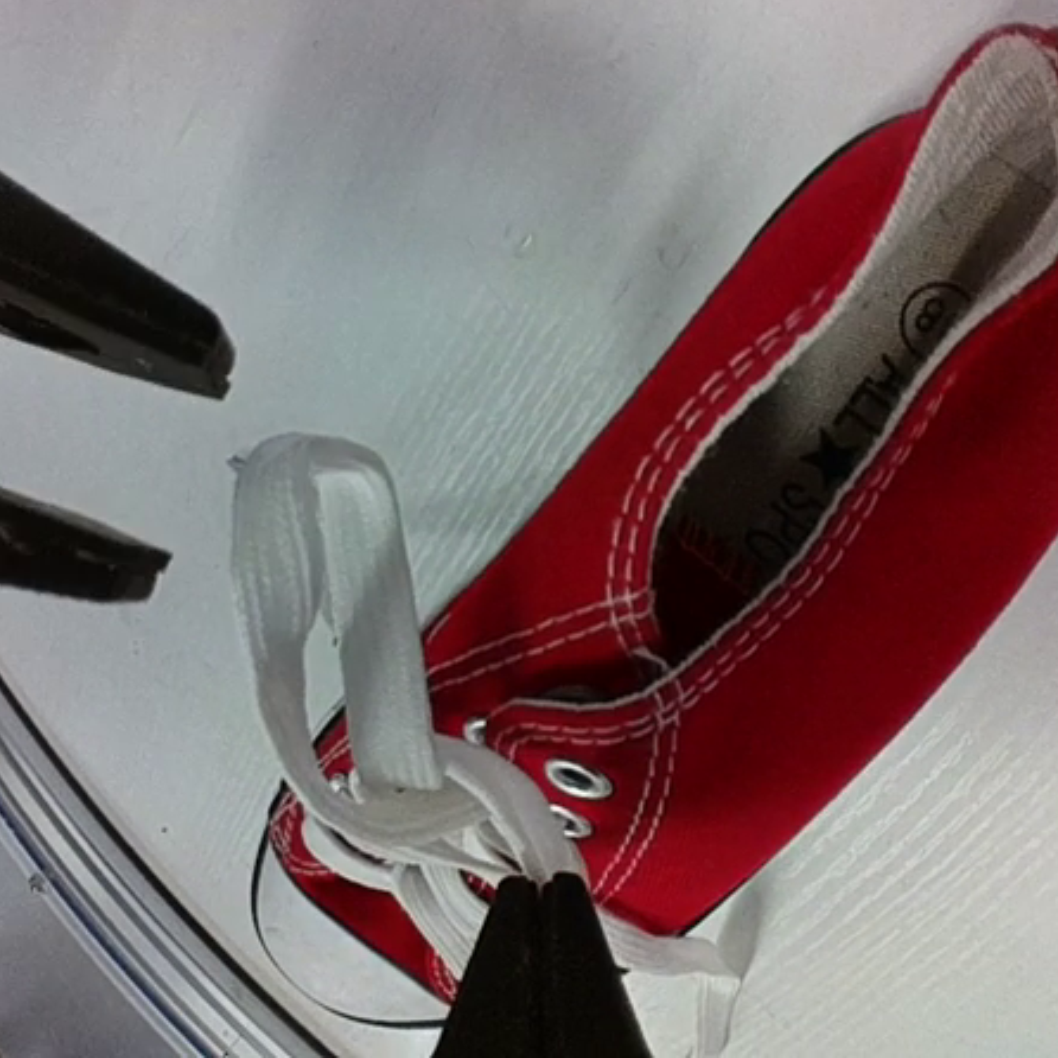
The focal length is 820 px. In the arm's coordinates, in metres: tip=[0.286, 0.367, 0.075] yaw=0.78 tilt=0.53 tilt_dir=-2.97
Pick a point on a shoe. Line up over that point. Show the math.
Shoe: pixel (945, 380)
Where the gripper would land: (611, 834)
Gap right in the picture ~ 0.039 m
Gap up in the picture ~ 0.064 m
Picture right, in the arm's axes = (cos(yaw), sin(yaw)) = (cos(0.78), sin(0.78)) = (0.711, 0.703)
Picture up, in the arm's axes = (-sin(yaw), cos(yaw)) = (-0.703, 0.711)
Move = gap right * picture right + gap up * picture up = 0.039 * (0.711, 0.703) + 0.064 * (-0.703, 0.711) = (-0.017, 0.073) m
Goal = tip + move = (0.286, 0.367) + (-0.017, 0.073) = (0.269, 0.440) m
Length of the move = sqrt((-0.017)**2 + 0.073**2) = 0.075 m
Already lined up (within 0.02 m)? 0.075 >= 0.02, so no
